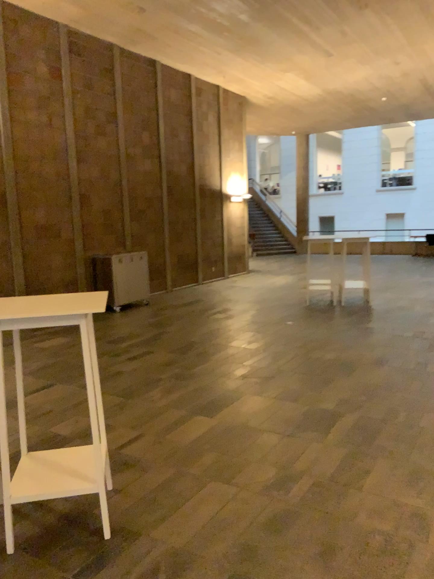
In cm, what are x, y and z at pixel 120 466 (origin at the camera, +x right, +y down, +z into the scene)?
(-63, 114, 311)

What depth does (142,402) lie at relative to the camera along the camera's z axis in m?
4.15

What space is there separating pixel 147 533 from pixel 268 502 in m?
0.68

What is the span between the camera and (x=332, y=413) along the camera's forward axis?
381cm

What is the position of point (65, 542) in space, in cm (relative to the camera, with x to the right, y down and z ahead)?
(-75, 126, 239)

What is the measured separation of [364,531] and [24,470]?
1752 mm

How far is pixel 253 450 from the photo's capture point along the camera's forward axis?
327 centimetres

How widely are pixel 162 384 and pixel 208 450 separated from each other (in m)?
1.38

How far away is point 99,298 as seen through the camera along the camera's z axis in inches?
94.3

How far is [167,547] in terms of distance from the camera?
2.34 metres

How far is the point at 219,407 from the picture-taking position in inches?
158

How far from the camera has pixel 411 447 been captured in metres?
3.22

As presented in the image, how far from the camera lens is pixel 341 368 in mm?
4859

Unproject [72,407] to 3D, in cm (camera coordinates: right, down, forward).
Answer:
(-123, 101, 408)

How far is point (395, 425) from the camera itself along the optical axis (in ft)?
11.7

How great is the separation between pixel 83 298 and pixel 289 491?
5.20 ft
